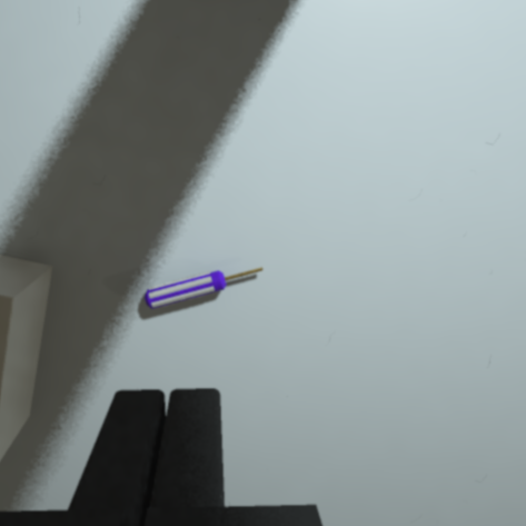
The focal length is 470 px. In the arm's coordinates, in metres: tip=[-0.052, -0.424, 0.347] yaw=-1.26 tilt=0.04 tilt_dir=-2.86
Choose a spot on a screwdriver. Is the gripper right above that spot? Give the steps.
Screwdriver: pixel (189, 288)
Going straight down, the gripper lands at: (200, 213)
Error right in the image: about -0.009 m
Error up in the image: about -0.058 m
Image right, in the arm's axes = (cos(yaw), sin(yaw)) = (cos(-1.26), sin(-1.26)) = (0.306, -0.952)
Image up, in the arm's axes = (-sin(yaw), cos(yaw)) = (0.952, 0.306)
Move = error right * image right + error up * image up = -0.009 * (0.306, -0.952) + (-0.058) * (0.952, 0.306) = (-0.058, -0.009) m
Target = tip + move = (-0.052, -0.424) + (-0.058, -0.009) = (-0.110, -0.433) m
Length of the move = sqrt((-0.058)^2 + (-0.009)^2) = 0.059 m
Lined up (within 0.02 m)? 0.059 >= 0.02, so no
